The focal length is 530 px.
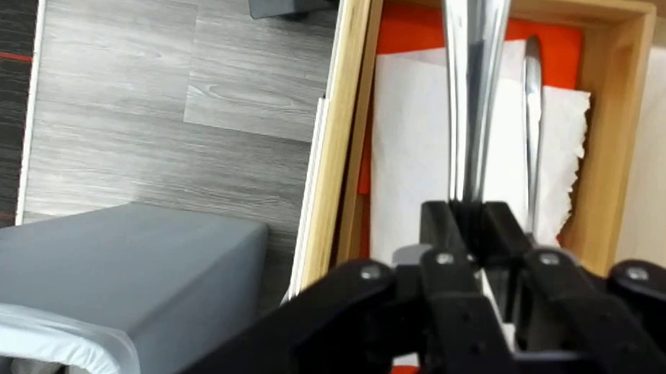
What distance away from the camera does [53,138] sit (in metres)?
1.099

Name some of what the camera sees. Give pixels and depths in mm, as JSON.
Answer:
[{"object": "fork", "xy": [532, 119], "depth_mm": 322}, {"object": "lined trash bin", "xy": [102, 285], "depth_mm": 539}, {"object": "silver knife", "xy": [477, 32], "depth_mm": 161}]

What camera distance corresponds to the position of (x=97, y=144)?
109.3 centimetres

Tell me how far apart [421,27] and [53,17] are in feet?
3.229

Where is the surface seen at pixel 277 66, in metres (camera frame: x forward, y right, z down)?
(1.051, -0.108, -0.238)

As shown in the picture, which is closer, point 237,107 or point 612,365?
point 612,365

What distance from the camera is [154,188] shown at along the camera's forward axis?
1.093 metres

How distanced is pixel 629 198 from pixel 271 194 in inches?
31.64

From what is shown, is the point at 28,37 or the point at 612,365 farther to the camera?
the point at 28,37

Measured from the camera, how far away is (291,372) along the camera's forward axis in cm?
9.3

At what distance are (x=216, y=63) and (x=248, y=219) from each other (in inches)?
12.35

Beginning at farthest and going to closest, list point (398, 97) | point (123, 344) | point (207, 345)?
1. point (207, 345)
2. point (123, 344)
3. point (398, 97)

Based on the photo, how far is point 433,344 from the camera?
94 mm

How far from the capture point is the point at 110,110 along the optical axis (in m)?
1.085

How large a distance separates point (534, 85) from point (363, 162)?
0.382ft

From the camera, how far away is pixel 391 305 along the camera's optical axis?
118mm

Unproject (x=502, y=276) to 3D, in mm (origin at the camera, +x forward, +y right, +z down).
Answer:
(144, 47, 25)

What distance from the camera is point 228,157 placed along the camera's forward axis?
107.8 cm
